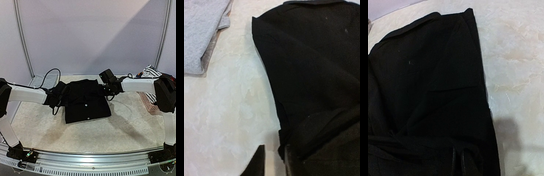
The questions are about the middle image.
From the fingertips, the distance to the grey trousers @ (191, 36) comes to 0.25 meters.
